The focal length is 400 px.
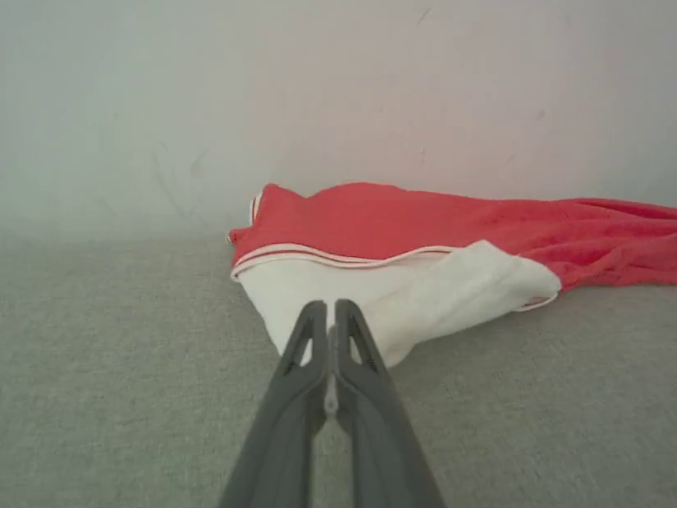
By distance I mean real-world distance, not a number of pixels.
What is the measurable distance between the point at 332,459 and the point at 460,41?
378 millimetres

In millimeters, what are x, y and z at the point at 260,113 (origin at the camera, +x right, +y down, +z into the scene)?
(-73, -131, 386)

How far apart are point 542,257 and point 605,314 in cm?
5.0

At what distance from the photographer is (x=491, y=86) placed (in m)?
0.41

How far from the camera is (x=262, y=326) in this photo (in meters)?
0.21

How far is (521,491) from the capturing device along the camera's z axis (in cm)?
14.0

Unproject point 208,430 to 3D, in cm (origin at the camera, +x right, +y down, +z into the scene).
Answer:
(-5.2, 7.0, 15.6)

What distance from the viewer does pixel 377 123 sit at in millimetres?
410

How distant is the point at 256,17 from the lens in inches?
13.45

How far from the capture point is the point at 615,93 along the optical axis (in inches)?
17.22

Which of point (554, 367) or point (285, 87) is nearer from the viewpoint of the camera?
point (554, 367)

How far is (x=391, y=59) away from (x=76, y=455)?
1.232ft

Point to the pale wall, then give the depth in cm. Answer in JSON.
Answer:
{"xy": [68, 92], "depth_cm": 34.7}

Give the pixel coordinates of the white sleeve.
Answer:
(430, 293)

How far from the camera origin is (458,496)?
0.453ft

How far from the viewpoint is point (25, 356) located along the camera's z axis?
0.18 metres

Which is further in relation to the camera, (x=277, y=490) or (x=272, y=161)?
(x=272, y=161)

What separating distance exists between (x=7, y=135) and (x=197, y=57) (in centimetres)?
18.3

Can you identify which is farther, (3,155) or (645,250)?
(3,155)
